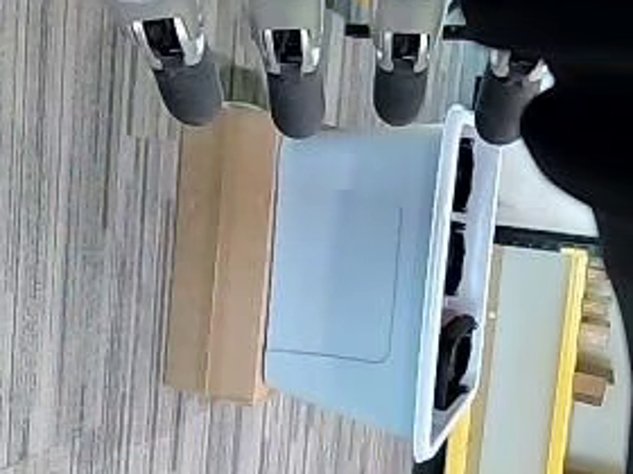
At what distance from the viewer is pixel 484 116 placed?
0.175 meters

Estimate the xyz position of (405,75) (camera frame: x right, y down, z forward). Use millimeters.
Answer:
(22, -40, 176)

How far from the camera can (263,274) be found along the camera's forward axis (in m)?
1.002

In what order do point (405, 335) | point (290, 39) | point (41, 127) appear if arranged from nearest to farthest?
1. point (290, 39)
2. point (41, 127)
3. point (405, 335)

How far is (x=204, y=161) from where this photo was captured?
103.7 centimetres

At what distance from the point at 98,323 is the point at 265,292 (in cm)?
22.8

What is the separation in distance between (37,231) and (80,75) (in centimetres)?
19.3

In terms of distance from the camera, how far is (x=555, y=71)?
0.063 m

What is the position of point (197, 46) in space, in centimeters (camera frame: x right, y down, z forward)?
(-2.5, -4.1, 15.6)

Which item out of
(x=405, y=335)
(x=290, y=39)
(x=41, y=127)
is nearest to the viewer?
(x=290, y=39)

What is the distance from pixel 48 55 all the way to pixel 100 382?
0.423m

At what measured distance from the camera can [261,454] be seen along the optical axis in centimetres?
137.1

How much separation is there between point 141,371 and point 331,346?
0.282 metres

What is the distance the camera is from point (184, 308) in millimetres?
1054

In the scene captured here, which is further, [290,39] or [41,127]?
[41,127]

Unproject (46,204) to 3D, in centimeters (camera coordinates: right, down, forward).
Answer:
(-31.3, -3.7, 83.7)

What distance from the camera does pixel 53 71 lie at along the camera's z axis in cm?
82.6

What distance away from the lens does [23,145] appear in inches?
31.56

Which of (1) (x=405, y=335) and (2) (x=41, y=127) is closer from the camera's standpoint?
(2) (x=41, y=127)

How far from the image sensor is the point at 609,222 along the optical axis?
0.206 feet

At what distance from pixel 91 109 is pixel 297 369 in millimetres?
440
